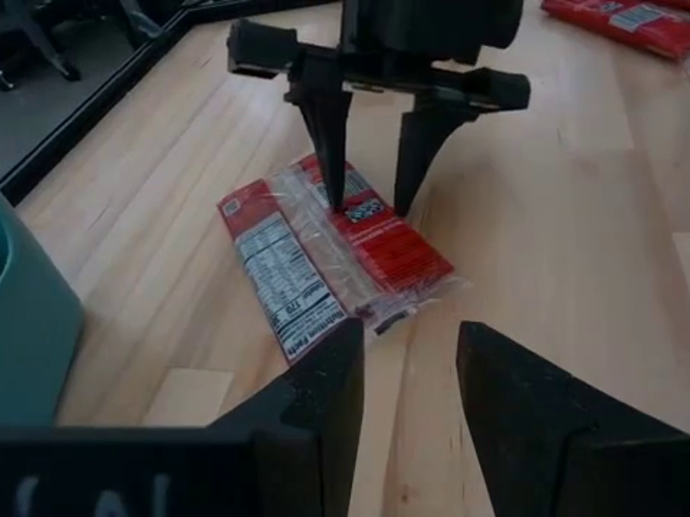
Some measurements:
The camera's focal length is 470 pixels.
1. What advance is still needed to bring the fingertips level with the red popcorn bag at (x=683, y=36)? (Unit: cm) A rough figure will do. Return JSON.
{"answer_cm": 29}
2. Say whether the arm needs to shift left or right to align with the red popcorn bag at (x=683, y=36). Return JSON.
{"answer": "right"}
